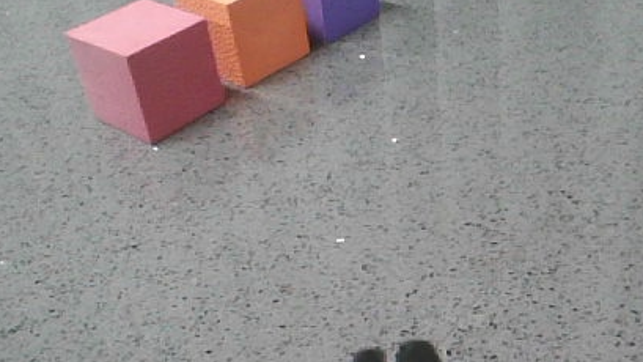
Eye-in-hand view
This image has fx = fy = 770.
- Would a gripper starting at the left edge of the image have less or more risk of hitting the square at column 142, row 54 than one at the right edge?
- more
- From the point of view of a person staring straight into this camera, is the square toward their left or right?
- right
